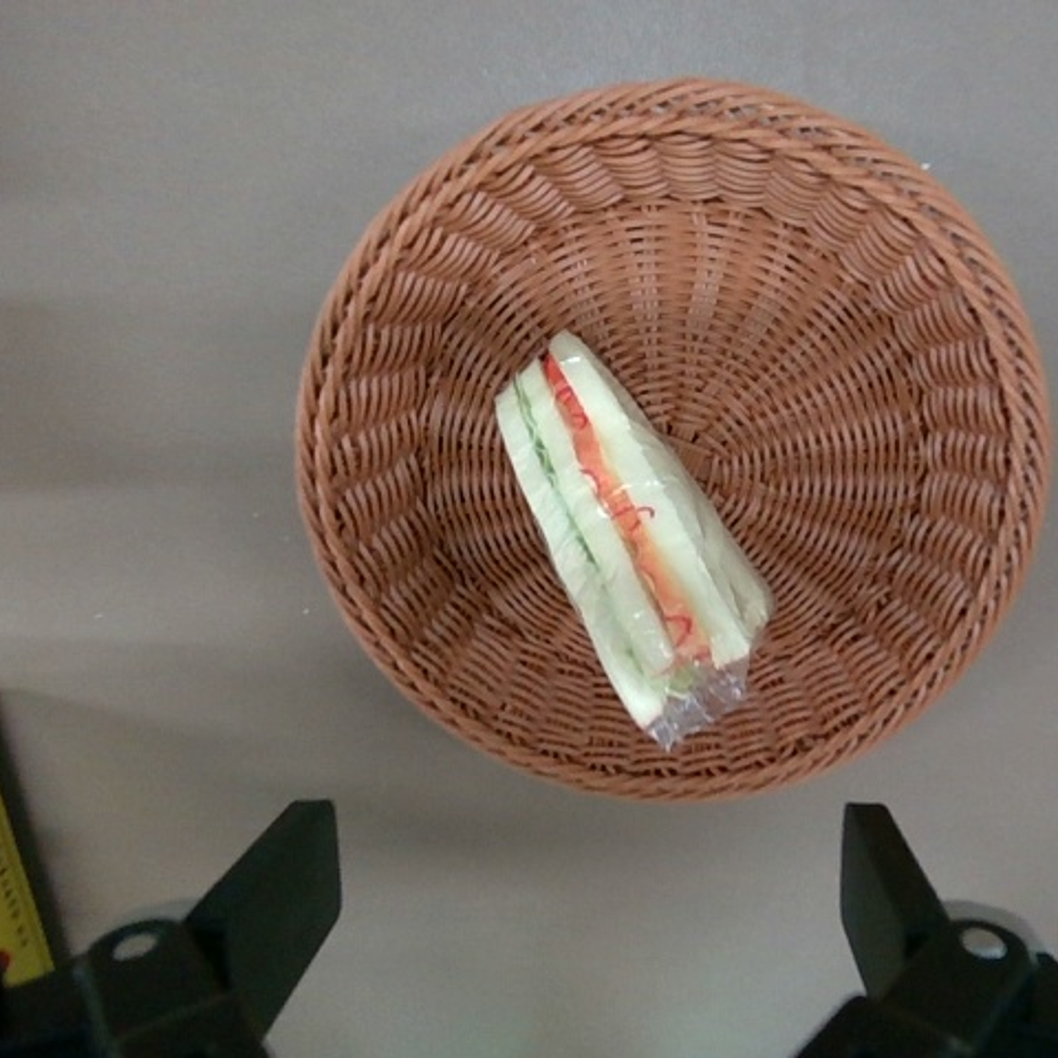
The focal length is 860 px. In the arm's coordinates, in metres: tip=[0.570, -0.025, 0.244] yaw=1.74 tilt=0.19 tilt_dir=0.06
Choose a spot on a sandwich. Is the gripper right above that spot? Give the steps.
Sandwich: at (629, 536)
Going straight down, the gripper lands at: (631, 548)
Offset right in the picture ≈ -0.001 m
Offset up in the picture ≈ 0.002 m
Picture right, in the arm's axes = (cos(yaw), sin(yaw)) = (cos(1.74), sin(1.74)) = (-0.168, 0.986)
Picture up, in the arm's axes = (-sin(yaw), cos(yaw)) = (-0.986, -0.168)
Move = offset right * picture right + offset up * picture up = -0.001 * (-0.168, 0.986) + 0.002 * (-0.986, -0.168) = (-0.002, -0.001) m
New position = tip + move = (0.570, -0.025) + (-0.002, -0.001) = (0.568, -0.026) m
Length of the move = sqrt((-0.002)^2 + (-0.001)^2) = 0.002 m
Lined up (within 0.02 m)? 0.002 < 0.02, so yes
